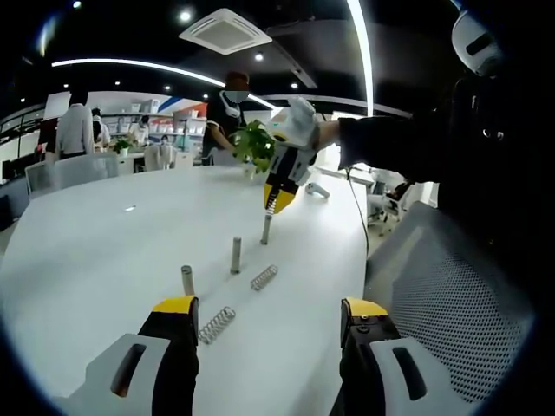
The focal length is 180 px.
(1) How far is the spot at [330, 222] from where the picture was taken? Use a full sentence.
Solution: The image puts the spot at [330, 222] at a depth of 55.8cm.
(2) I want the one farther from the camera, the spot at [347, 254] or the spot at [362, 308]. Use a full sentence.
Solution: From the camera's viewpoint, the farther of the spot at [347, 254] and the spot at [362, 308] is the spot at [347, 254].
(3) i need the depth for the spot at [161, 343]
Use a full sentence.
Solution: In this image, the depth of the spot at [161, 343] is roughly 5.4cm.
